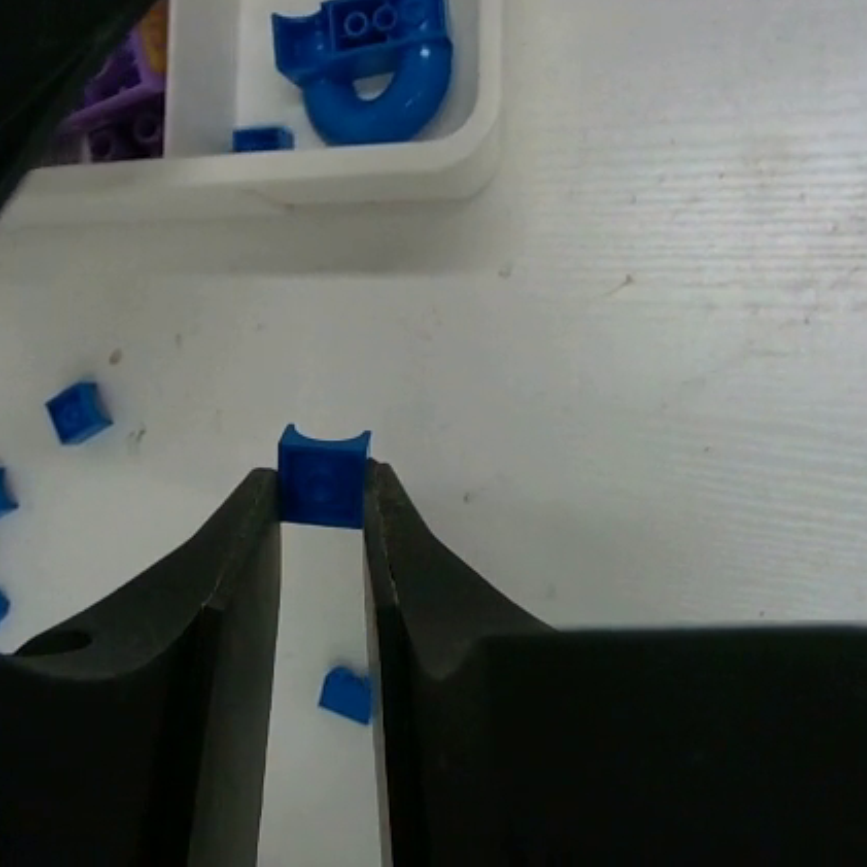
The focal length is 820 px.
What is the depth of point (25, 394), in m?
0.280
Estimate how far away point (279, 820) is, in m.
0.247
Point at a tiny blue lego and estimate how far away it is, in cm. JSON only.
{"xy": [322, 474], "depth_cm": 14.4}
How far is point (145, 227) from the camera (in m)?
0.265
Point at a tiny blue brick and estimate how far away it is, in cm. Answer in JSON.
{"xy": [344, 692], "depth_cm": 23.5}
